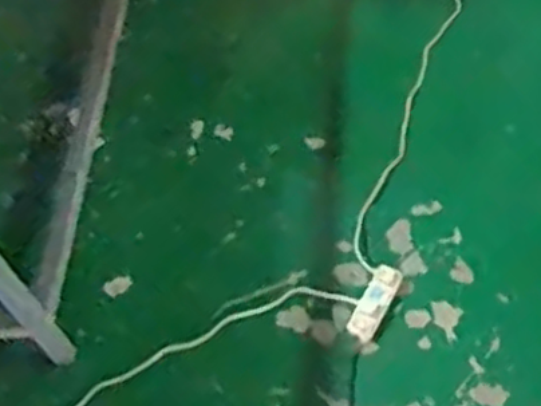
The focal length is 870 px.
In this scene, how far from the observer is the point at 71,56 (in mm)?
2265

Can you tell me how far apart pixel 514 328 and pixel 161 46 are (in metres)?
1.169

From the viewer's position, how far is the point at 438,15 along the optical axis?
2498 millimetres

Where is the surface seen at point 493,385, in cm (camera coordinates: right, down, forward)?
(42.7, 35.0, 160.1)

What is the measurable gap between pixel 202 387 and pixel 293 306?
24.9 cm

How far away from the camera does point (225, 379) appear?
1.746 m

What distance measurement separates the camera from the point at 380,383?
167.4cm

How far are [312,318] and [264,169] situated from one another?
36.7 cm

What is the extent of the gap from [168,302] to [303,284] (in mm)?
288

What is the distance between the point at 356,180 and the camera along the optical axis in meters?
2.526

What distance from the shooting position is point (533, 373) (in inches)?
62.75

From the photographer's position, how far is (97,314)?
1849 mm

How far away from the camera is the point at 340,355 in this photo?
1.717m

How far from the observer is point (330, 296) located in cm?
180.1

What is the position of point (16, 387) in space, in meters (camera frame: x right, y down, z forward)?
(-0.491, 0.366, 1.764)

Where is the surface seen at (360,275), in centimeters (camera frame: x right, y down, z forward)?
(19.1, 15.2, 180.2)
